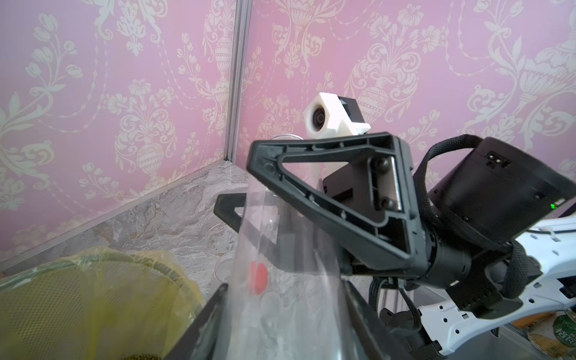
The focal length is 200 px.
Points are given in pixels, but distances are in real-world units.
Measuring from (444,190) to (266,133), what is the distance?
2.259ft

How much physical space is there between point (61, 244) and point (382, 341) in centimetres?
69.8

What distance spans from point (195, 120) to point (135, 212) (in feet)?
1.058

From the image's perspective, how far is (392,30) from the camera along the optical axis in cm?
48.4

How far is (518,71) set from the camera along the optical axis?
1.336ft

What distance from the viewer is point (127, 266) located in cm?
22.2

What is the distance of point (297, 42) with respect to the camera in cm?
60.8

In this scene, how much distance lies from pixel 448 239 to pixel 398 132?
18.72 inches

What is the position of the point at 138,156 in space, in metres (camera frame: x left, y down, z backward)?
(0.425, -0.055, -0.582)

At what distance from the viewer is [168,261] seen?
0.242 meters

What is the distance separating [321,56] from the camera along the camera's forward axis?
589 mm

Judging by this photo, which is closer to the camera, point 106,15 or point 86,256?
point 86,256

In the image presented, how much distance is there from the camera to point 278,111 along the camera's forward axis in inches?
28.76

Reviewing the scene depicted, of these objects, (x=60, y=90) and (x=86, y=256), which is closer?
(x=86, y=256)

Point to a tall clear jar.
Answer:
(281, 249)

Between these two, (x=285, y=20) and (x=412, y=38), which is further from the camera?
(x=285, y=20)

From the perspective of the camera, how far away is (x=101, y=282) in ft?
0.719

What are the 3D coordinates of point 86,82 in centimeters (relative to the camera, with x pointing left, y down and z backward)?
(41.6, -18.4, -42.0)
